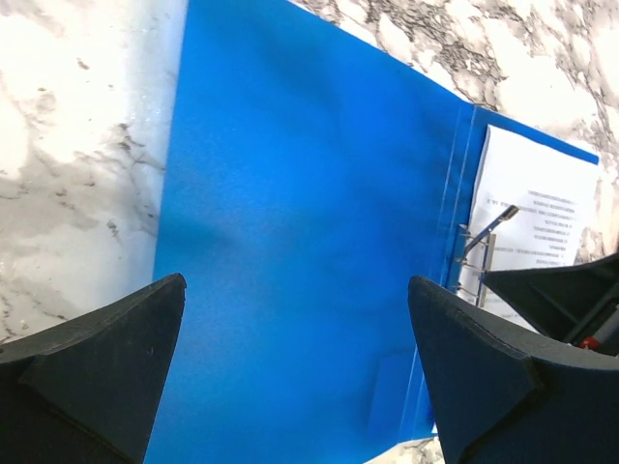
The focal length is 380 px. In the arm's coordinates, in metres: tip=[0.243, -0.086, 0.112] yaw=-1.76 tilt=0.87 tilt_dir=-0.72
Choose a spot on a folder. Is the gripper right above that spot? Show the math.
Folder: pixel (323, 161)
Spot straight below the gripper: (218, 245)
Error right in the picture: about 0.076 m
Error up in the picture: about 0.052 m
Picture right, in the arm's axes = (cos(yaw), sin(yaw)) = (cos(-1.76), sin(-1.76)) = (-0.188, -0.982)
Picture up, in the arm's axes = (-sin(yaw), cos(yaw)) = (0.982, -0.188)
Move = error right * picture right + error up * picture up = 0.076 * (-0.188, -0.982) + 0.052 * (0.982, -0.188) = (0.037, -0.084) m
Target = tip + move = (0.243, -0.086) + (0.037, -0.084) = (0.280, -0.170) m
Length of the move = sqrt(0.037^2 + (-0.084)^2) = 0.092 m
Lined up (within 0.02 m)? 0.092 >= 0.02, so no
